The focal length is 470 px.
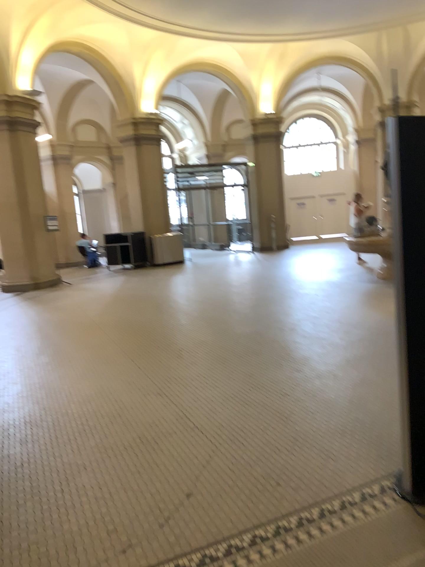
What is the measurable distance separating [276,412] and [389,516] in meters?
1.31

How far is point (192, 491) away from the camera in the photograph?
8.30ft

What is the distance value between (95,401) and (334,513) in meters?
2.31

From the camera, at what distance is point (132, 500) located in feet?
8.20

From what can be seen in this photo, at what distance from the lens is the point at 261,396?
378cm

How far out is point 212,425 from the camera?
332 cm

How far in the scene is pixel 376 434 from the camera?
3004 mm

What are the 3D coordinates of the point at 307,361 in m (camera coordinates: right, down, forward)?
(0.90, 0.76, 4.52)

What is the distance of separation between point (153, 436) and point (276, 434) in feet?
2.76

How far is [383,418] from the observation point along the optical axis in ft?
10.5

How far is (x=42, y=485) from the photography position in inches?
107

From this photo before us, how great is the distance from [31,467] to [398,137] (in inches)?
110

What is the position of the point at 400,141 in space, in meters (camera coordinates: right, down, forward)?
(0.83, -0.62, 2.09)

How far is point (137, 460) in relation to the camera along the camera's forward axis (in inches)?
114

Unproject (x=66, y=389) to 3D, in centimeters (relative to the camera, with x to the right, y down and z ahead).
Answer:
(-133, 98, 427)

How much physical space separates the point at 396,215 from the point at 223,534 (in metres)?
1.66

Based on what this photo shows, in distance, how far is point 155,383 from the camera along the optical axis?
4.26m
